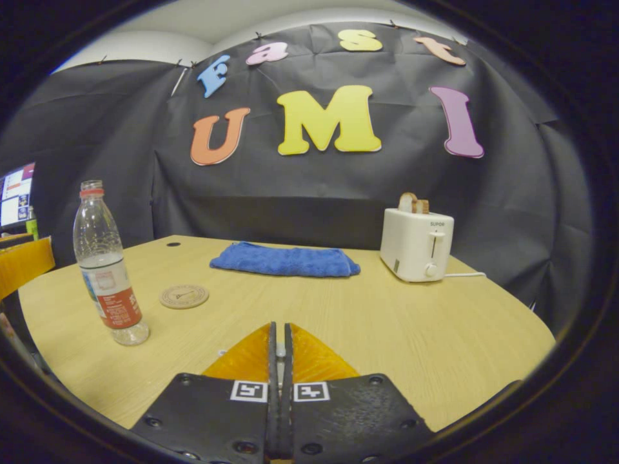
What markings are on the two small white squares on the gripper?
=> They carry black, blocky patterns like square printed tags.
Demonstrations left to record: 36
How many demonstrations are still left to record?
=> 36 demonstrations
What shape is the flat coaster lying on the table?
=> Round
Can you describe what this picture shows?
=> A gripper faces a wooden table holding a plastic bottle, a coaster, a blue towel and a white toaster with bread in it, with colourful letters on a black curtain behind.
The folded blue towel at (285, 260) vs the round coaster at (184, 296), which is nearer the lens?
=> round coaster
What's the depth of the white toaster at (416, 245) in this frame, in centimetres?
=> 38.4
